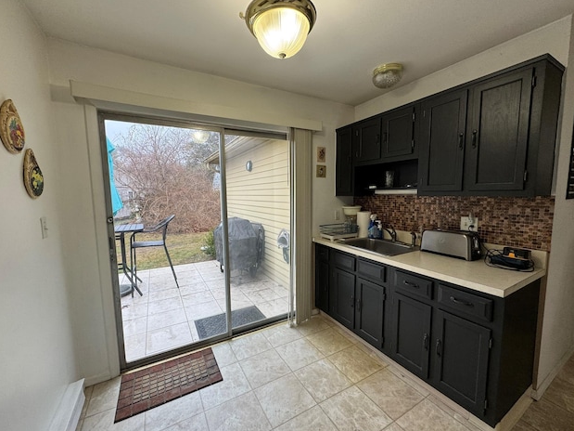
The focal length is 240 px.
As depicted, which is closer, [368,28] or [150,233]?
[368,28]

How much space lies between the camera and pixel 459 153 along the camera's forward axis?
1.78 meters

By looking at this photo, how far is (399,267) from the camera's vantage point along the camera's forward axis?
1837mm

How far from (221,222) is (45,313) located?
1347 mm

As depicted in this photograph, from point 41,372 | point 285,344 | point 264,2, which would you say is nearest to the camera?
point 264,2

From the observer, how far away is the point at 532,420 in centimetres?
153

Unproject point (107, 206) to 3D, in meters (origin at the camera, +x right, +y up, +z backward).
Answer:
(-1.41, 0.07, -1.85)

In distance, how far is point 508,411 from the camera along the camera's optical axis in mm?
1492

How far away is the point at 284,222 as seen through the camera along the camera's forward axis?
2.87 meters

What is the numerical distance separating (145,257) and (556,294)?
3298 mm

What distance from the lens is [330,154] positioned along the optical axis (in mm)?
2859

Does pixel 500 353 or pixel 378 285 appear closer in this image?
pixel 500 353

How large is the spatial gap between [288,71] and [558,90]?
1.83 meters

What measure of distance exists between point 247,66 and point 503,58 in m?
1.91

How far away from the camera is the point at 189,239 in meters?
2.33

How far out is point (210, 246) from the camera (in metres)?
2.42

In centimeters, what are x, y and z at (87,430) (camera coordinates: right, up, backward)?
(-126, -136, -148)

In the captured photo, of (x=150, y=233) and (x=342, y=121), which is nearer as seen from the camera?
(x=150, y=233)

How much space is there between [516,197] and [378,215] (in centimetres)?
131

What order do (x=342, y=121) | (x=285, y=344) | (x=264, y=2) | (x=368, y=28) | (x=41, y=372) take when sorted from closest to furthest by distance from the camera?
(x=264, y=2) < (x=41, y=372) < (x=368, y=28) < (x=285, y=344) < (x=342, y=121)

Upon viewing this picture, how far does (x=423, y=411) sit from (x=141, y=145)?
115 inches

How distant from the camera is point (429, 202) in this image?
2.29 meters

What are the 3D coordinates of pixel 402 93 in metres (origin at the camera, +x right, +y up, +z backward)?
(1.16, 1.23, -2.41)
